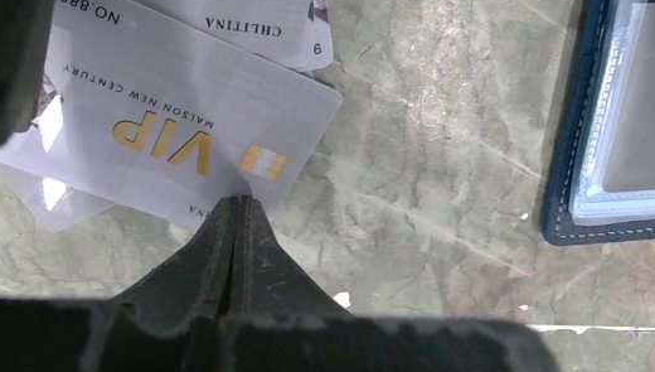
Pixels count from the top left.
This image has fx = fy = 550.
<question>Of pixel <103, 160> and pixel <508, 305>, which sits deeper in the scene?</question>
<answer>pixel <508, 305></answer>
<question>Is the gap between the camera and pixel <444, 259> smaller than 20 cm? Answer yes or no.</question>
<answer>yes</answer>
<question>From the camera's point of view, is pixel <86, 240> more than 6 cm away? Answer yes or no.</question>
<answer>yes</answer>
